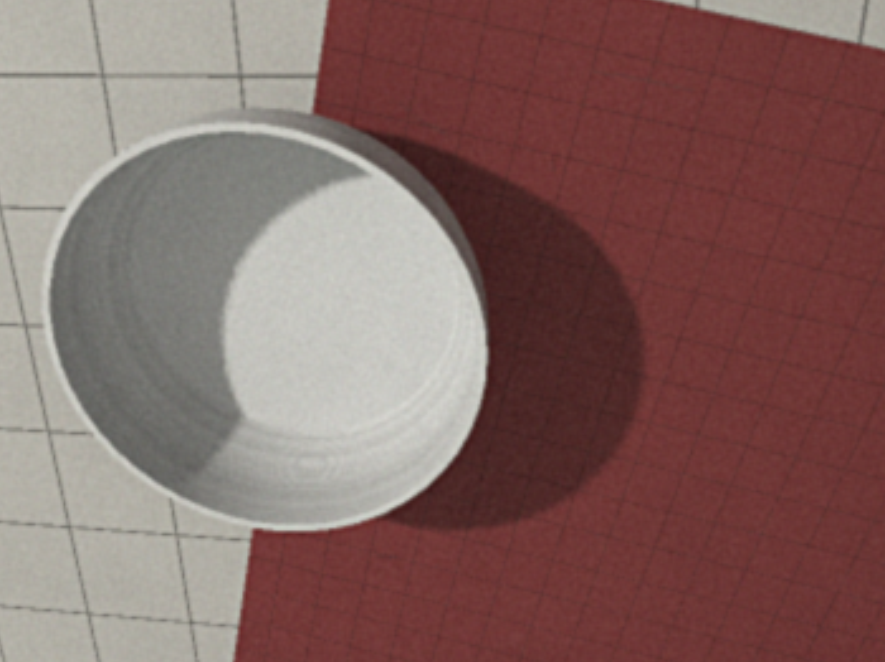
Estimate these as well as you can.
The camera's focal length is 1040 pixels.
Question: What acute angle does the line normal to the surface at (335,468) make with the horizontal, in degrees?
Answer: About 19 degrees.

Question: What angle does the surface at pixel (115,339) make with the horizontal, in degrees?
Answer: About 69 degrees.

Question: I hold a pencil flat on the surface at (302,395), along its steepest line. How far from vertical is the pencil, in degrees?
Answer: About 90 degrees.

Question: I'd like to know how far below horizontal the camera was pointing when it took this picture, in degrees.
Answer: About 63 degrees.

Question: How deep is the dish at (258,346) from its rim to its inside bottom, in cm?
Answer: About 3.7 centimetres.

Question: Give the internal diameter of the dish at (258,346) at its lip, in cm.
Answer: About 11.8 centimetres.

